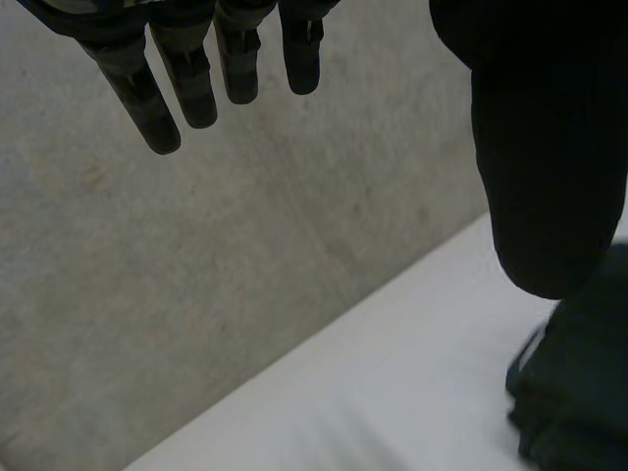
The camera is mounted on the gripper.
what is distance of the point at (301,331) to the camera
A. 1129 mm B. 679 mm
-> B. 679 mm
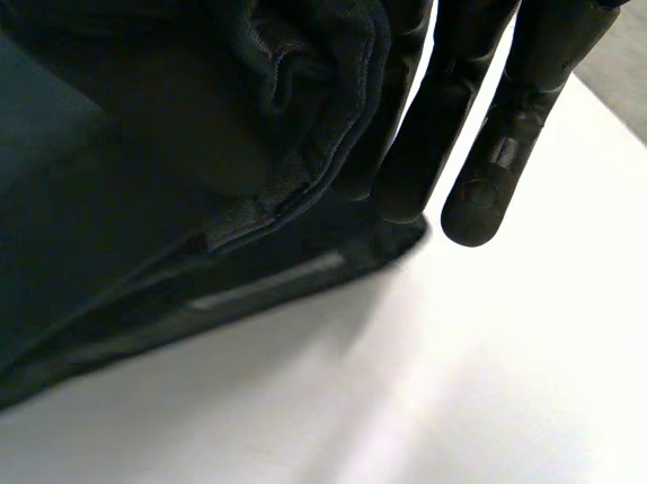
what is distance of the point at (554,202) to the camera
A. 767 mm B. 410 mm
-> B. 410 mm
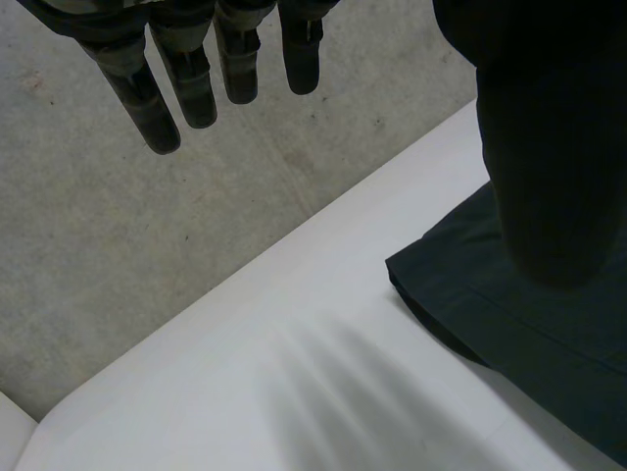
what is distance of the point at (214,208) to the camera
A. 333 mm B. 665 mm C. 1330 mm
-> B. 665 mm
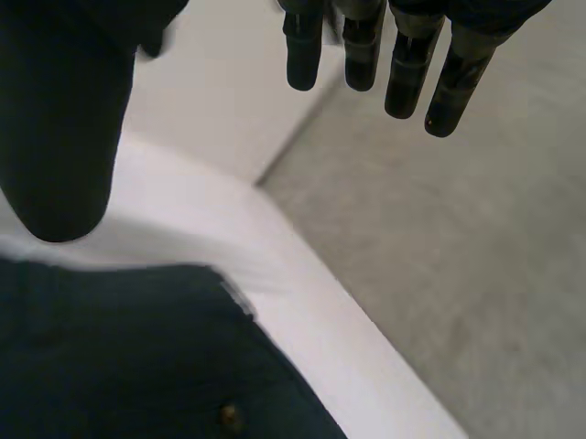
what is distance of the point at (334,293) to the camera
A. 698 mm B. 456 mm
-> A. 698 mm
